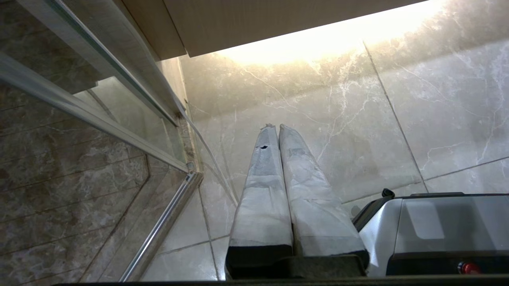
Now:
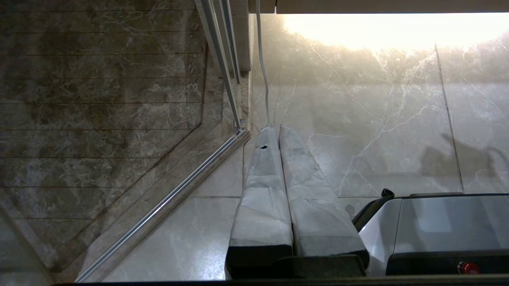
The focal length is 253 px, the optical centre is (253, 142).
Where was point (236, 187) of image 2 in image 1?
[201, 232]
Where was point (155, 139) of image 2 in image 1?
[105, 206]
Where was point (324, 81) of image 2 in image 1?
[263, 100]
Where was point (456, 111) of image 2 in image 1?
[396, 98]
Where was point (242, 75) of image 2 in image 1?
[179, 117]
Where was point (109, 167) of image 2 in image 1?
[63, 248]
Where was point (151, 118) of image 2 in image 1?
[96, 185]
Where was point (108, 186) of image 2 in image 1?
[66, 270]
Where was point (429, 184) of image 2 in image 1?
[387, 176]
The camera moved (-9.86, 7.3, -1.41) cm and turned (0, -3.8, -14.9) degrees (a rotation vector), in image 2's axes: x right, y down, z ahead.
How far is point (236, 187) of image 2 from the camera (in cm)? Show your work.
Match in image 1: (201, 232)
Lens distortion: small
Corrected for the turn = (201, 232) rotated by (0, 3.8, 14.9) degrees = (197, 217)
Parallax in x = 197 - 236 = -39 px
Pixels from centre = 197 - 253 = -56 px
Depth = (focal length × move right - pixels from centre × move ahead) / parallax = (253 × (-9.86) - (-56) × (-1.41)) / (-39) = (-2494.58 - 78.96) / (-39) = -2573.54 / (-39) = 66.0 cm
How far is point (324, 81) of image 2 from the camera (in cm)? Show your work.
Match in image 1: (263, 100)
Lens distortion: small
Corrected for the turn = (263, 100) rotated by (0, 3.8, 14.9) degrees = (290, 106)
Parallax in x = 290 - 324 = -34 px
Pixels from centre = 290 - 253 = 37 px
Depth = (focal length × move right - pixels from centre × move ahead) / parallax = (253 × (-9.86) - 37 × (-1.41)) / (-34) = (-2494.58 - (-52.17)) / (-34) = -2442.41 / (-34) = 71.8 cm
